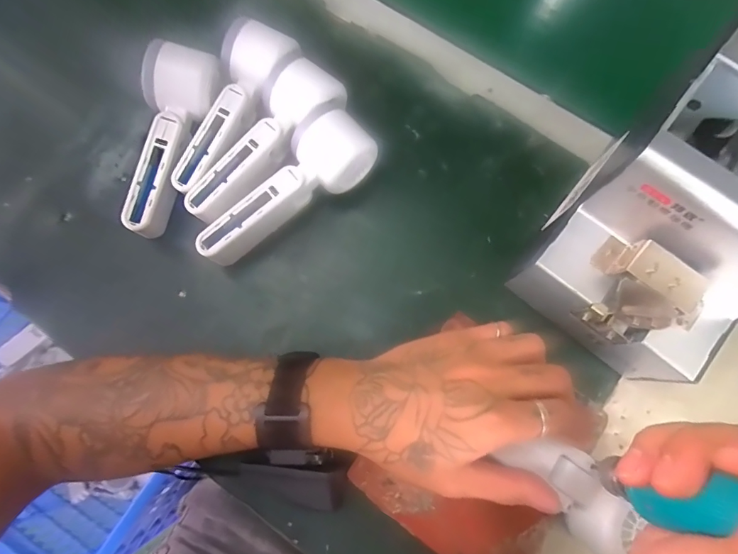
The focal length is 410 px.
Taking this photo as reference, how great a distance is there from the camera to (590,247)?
0.911 ft

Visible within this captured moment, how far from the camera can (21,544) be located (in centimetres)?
60.2

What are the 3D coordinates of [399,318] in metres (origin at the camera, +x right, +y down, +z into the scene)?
(0.026, 0.035, 0.350)

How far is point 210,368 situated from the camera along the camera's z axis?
0.918ft

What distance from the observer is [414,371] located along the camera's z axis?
0.259 meters

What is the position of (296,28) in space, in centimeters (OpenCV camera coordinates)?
(-7.2, -24.7, 40.6)

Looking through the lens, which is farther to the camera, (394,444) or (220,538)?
(220,538)

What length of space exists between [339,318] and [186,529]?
1.026 ft

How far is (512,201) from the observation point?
0.369 meters

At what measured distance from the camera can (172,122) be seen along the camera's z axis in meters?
0.336

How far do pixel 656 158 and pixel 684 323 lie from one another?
112 millimetres

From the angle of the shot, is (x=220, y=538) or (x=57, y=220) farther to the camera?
(x=220, y=538)

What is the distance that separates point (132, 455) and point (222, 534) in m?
0.225

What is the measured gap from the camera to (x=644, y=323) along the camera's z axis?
261mm

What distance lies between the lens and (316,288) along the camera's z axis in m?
0.361

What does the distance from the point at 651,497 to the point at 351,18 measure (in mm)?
455

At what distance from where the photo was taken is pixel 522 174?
372mm

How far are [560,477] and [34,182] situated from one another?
1.586 ft

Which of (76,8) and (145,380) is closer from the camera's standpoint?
(145,380)

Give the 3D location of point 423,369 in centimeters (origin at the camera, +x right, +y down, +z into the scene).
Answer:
(3.5, 5.8, 25.8)

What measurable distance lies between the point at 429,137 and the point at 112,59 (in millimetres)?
599

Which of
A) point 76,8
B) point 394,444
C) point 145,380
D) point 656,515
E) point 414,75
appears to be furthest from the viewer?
point 76,8

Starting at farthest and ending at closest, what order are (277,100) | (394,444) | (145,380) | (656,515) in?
(277,100) > (145,380) > (394,444) > (656,515)
